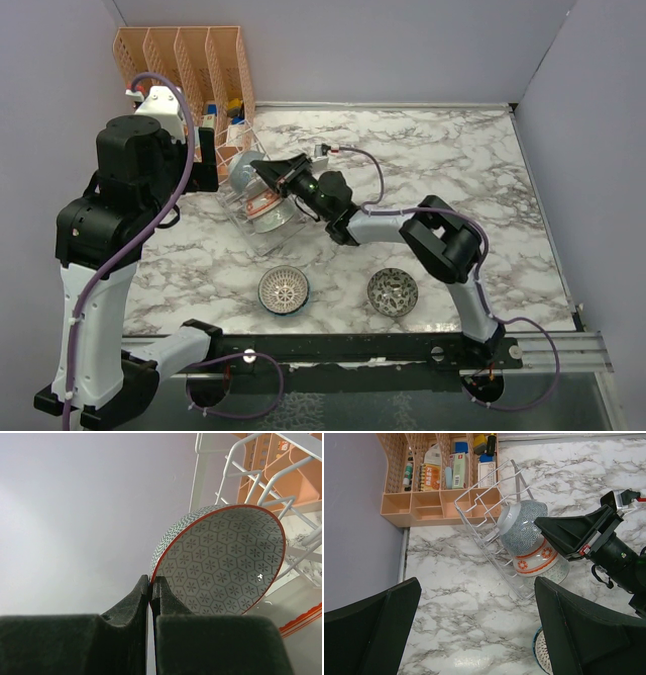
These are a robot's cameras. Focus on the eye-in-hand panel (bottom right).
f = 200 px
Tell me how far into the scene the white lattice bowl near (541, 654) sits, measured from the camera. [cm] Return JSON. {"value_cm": 42.6}
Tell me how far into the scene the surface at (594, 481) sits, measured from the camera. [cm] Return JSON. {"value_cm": 59.9}
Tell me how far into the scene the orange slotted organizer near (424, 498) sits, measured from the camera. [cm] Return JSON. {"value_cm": 55.9}
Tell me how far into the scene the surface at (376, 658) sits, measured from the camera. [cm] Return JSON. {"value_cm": 9.3}
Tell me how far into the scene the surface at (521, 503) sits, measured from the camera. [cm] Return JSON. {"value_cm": 37.7}
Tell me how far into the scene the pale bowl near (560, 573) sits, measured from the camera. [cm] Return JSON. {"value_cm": 41.1}
